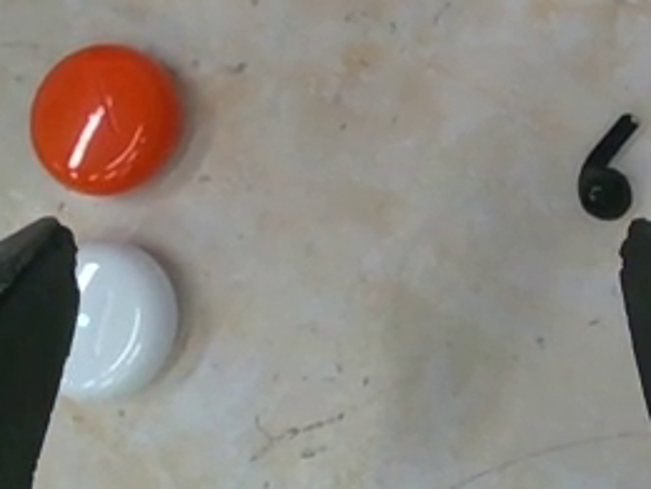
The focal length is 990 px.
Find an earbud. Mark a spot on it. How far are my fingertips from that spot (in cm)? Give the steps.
Where the fingertips would meet: at (355, 237), depth ~ 14.9 cm
Earbud: at (607, 189), depth ~ 28.9 cm
Ahead = object depth - fingertip depth = 28.9 - 14.9 = 14.0 cm
Right of the fingertips ~ 7.0 cm
Down from the fingertips ~ 0.5 cm
Distance = sqrt(ahead**2 + right**2 + down**2) = sqrt(14.0**2 + 7.0**2 + 0.5**2) = 15.7 cm
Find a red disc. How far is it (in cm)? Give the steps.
Position in the image: (106, 114)
Opposite edges: (31, 120), (181, 120)
Size in pixels = 181 - 31 = 150 px
Real size ~ 4.8 cm
Depth = focal length * real size / size in pixels = 990 * 4.8 / 150 = 31.7 cm
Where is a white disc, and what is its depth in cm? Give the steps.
Position in the image: (126, 322)
Opposite edges: (113, 395), (133, 246)
Size in pixels = sqrt((133 - 113)**2 + (395 - 246)**2) = 150 px
Real size ~ 4.5 cm
Depth = focal length * real size / size in pixels = 990 * 4.5 / 150 = 29.7 cm
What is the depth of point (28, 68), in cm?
33.9
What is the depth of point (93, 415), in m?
0.311
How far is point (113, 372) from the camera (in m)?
0.293
